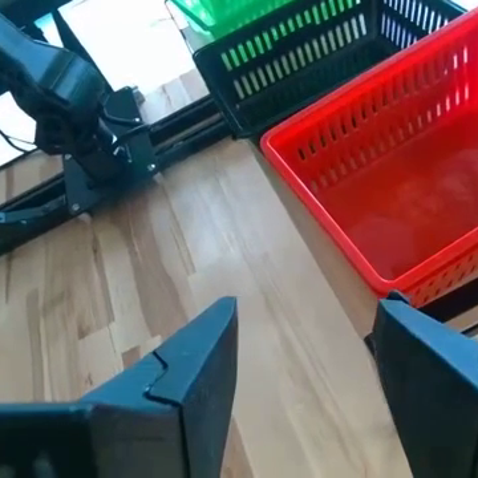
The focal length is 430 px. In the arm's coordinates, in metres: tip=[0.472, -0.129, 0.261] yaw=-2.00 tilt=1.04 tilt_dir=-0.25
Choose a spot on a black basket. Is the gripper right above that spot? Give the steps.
Black basket: at (282, 61)
Going straight down, the gripper lands at: (388, 476)
Offset right in the picture ~ -0.026 m
Offset up in the picture ~ 0.265 m
Picture right, in the arm's axes = (cos(yaw), sin(yaw)) = (cos(-2.00), sin(-2.00)) = (-0.416, -0.909)
Picture up, in the arm's axes = (-sin(yaw), cos(yaw)) = (0.909, -0.416)
Move = offset right * picture right + offset up * picture up = -0.026 * (-0.416, -0.909) + 0.265 * (0.909, -0.416) = (0.252, -0.087) m
Target = tip + move = (0.472, -0.129) + (0.252, -0.087) = (0.724, -0.216) m
Length of the move = sqrt(0.252**2 + (-0.087)**2) = 0.267 m
Lined up (within 0.02 m)? 0.267 >= 0.02, so no
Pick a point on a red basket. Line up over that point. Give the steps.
Red basket: at (438, 158)
Going straight down, the gripper lands at: (388, 476)
Offset right in the picture ~ 0.066 m
Offset up in the picture ~ 0.146 m
Picture right, in the arm's axes = (cos(yaw), sin(yaw)) = (cos(-2.00), sin(-2.00)) = (-0.416, -0.909)
Picture up, in the arm's axes = (-sin(yaw), cos(yaw)) = (0.909, -0.416)
Move = offset right * picture right + offset up * picture up = 0.066 * (-0.416, -0.909) + 0.146 * (0.909, -0.416) = (0.105, -0.121) m
Target = tip + move = (0.472, -0.129) + (0.105, -0.121) = (0.577, -0.250) m
Length of the move = sqrt(0.105**2 + (-0.121)**2) = 0.160 m
Lined up before the move (within 0.02 m)? 0.160 >= 0.02, so no
